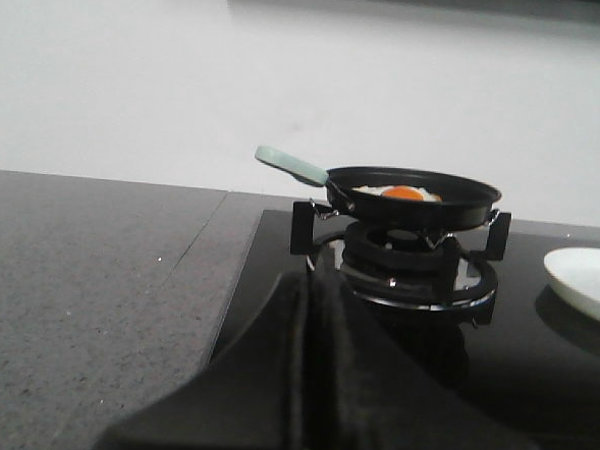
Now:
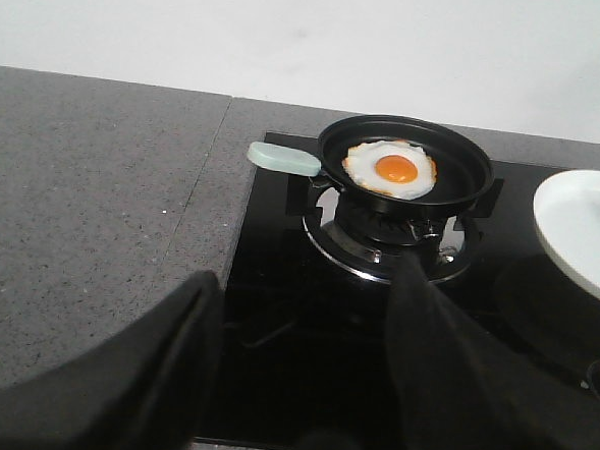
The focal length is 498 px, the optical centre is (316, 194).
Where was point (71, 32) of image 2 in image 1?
[77, 133]
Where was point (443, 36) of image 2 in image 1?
[428, 124]
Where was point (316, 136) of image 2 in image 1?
hidden
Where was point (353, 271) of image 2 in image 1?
[368, 297]
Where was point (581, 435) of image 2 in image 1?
on the gripper
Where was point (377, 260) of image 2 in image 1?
[393, 284]
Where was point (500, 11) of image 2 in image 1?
[476, 100]
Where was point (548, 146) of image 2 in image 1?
[545, 226]
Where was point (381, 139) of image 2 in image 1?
[383, 186]
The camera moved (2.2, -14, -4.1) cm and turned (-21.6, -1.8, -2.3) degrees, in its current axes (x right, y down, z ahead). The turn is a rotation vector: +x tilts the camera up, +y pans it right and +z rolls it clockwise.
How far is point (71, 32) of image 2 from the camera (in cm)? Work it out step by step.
Same point in image 1: (77, 133)
Lens distortion: small
Corrected for the turn = (77, 133) rotated by (21.6, 1.8, 2.3) degrees = (73, -86)
Disparity in y = -86 - 32 = -118 px
Pixels from centre = -86 - 194 = -280 px
Depth = (focal length * move down - pixels from centre * move ahead) / disparity = (498 * (-14) - (-280) * (-4.1)) / (-118) = (-6972 - 1148) / (-118) = -8120 / (-118) = 68.8 cm
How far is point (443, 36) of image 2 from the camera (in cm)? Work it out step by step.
Same point in image 1: (428, 124)
Lens distortion: small
Corrected for the turn = (428, 124) rotated by (21.6, 1.8, 2.3) degrees = (469, -84)
Disparity in y = -84 - 36 = -120 px
Pixels from centre = -84 - 194 = -278 px
Depth = (focal length * move down - pixels from centre * move ahead) / disparity = (498 * (-14) - (-278) * (-4.1)) / (-120) = (-6972 - 1139.8) / (-120) = -8111.8 / (-120) = 67.6 cm
